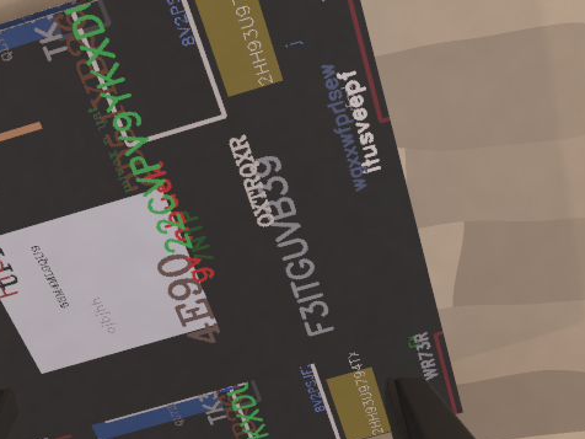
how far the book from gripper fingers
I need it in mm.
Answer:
Around 83 millimeters.
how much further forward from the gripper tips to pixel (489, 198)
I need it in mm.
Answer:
Around 101 millimeters.
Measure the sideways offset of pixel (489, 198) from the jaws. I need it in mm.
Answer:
Right: 81 millimeters.
